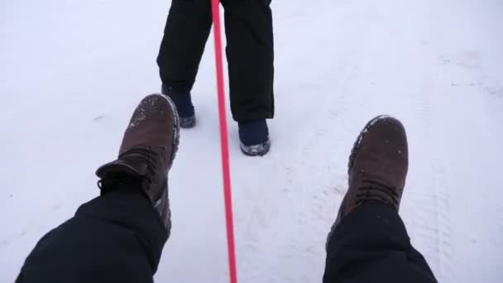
Quick check: width of the brown leather boot at (146, 154)?
A: 8.5 inches B: 39.8 inches C: 18.3 inches D: 3.9 inches
D: 3.9 inches
Report the depth value at the brown leather boot at (146, 154).
A: 32.4 inches B: 21.3 inches C: 14.1 inches
A: 32.4 inches
In this image, which is closer: the boot sole at (361, 138) or the dark blue boot at (182, 106)?
A: the boot sole B: the dark blue boot
A: the boot sole
